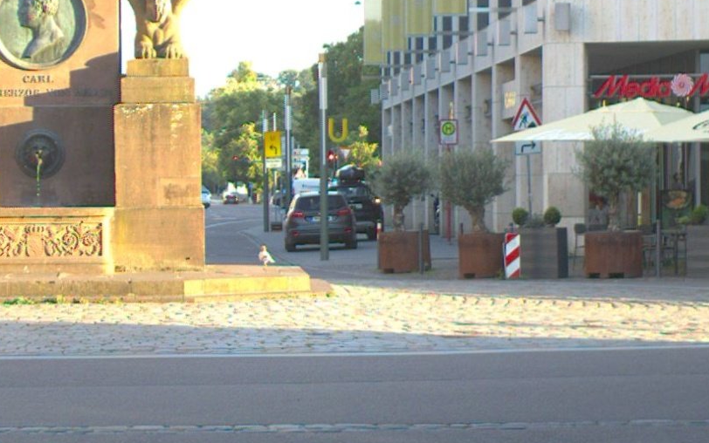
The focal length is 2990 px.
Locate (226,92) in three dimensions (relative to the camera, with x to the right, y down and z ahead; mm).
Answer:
(-1399, -1399, 32733)

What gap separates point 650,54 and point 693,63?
1594 millimetres

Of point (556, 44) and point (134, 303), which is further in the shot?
point (556, 44)

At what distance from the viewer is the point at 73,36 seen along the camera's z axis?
108ft

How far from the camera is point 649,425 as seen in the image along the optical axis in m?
18.2

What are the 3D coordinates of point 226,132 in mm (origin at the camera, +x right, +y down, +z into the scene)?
(-1396, -972, 32554)

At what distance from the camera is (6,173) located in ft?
108

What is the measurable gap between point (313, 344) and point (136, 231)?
7829mm

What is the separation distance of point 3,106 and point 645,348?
1054 centimetres

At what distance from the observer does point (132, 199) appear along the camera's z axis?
32973 millimetres

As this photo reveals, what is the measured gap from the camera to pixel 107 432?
683 inches

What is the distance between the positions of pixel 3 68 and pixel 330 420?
15.4 meters

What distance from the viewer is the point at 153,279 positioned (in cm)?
3082

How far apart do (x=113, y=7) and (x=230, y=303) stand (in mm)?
4526

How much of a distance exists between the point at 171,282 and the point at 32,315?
305 centimetres

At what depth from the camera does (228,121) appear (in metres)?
32.5

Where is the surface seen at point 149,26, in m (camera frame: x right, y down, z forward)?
(-2.30, -2.17, 33.49)

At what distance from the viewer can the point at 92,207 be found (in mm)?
32003

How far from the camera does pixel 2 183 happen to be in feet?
108
